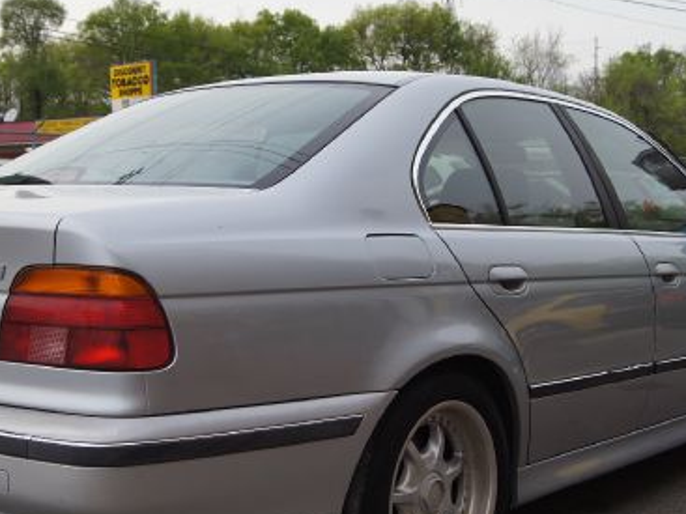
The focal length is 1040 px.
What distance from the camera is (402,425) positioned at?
2.72 m

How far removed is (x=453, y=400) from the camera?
2900 mm

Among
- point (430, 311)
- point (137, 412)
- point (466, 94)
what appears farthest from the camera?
point (466, 94)

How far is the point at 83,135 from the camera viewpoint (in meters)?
3.60

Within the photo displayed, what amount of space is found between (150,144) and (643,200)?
1.96 meters

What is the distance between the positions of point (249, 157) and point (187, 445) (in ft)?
3.05

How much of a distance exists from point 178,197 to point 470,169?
42.5 inches

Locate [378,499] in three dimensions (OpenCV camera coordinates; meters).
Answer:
(0.09, 0.63, 2.67)

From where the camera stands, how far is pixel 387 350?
2.67m

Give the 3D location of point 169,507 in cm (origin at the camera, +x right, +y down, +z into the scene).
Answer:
(-38, 55, 228)

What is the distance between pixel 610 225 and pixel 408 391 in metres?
1.39

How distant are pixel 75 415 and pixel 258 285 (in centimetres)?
51

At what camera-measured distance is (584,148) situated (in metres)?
3.87

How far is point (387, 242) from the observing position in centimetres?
279

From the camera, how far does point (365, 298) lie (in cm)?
264

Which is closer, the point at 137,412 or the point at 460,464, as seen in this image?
the point at 137,412

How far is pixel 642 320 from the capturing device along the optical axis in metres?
3.72

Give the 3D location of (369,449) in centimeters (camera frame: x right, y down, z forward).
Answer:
(7, 50, 267)

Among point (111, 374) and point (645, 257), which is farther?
point (645, 257)

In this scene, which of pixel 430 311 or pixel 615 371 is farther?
pixel 615 371

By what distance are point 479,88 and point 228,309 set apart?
152cm

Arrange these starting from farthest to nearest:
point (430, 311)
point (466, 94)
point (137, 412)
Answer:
point (466, 94) → point (430, 311) → point (137, 412)

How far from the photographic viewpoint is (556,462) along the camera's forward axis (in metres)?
3.40
